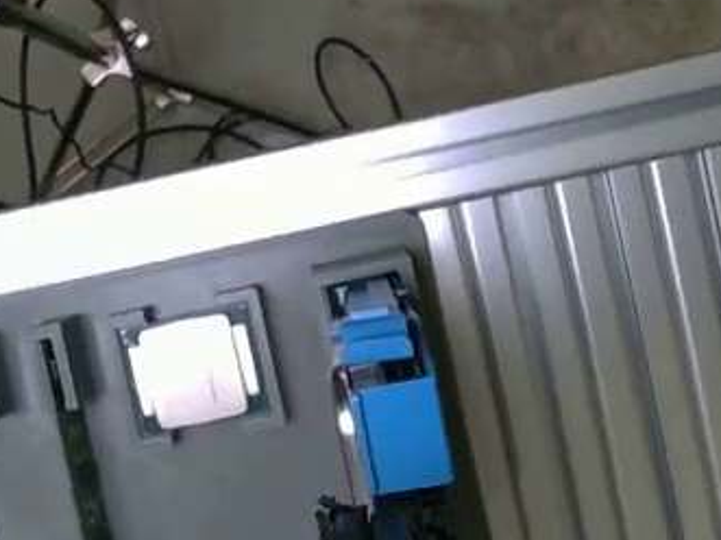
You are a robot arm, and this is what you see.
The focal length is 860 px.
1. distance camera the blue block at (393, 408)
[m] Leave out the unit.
0.205
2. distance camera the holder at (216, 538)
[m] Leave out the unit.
0.366
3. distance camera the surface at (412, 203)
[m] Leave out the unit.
0.359
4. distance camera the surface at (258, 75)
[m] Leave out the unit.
1.181
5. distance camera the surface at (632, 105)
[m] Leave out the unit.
0.358
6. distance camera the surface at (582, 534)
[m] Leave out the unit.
0.377
